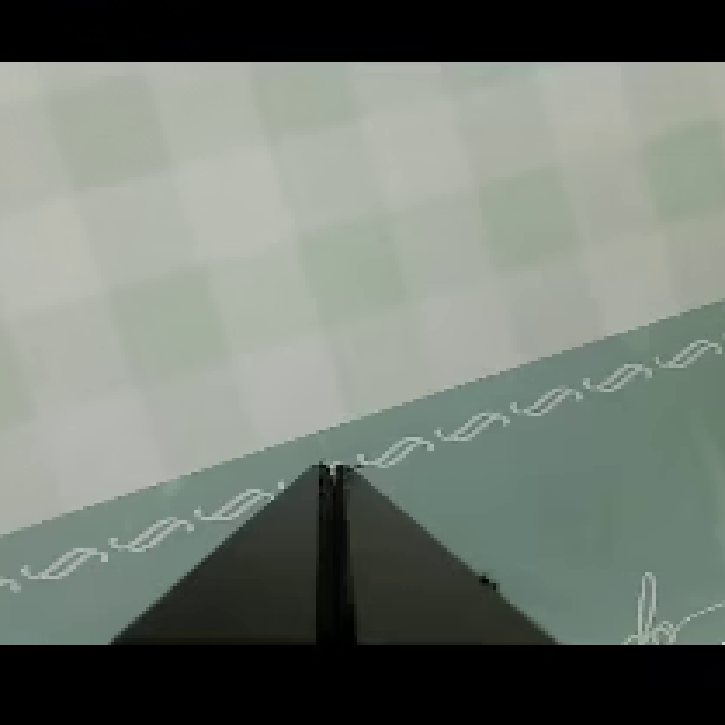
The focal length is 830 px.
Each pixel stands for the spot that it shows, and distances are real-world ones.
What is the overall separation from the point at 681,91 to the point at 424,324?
0.503ft

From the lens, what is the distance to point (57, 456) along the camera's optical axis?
320 mm

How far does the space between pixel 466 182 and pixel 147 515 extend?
0.618 ft

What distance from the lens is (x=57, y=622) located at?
32.2cm

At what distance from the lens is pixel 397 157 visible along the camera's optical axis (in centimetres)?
34.2

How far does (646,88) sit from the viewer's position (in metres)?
0.363

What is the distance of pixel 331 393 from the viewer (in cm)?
34.2

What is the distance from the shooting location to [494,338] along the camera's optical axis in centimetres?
35.6

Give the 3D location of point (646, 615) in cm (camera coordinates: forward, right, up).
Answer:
(37.3, 12.7, -11.3)

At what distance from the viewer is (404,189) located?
1.128 feet

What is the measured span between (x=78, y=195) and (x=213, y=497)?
5.08 inches

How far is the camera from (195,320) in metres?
0.329

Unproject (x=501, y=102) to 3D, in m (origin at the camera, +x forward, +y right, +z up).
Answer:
(0.350, 0.058, 0.109)

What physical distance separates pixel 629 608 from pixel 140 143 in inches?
11.27

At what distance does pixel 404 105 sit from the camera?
0.341 m

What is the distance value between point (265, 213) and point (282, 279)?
0.089 ft

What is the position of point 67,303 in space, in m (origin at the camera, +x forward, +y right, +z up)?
(0.318, -0.113, 0.023)

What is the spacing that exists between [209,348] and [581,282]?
16.1cm
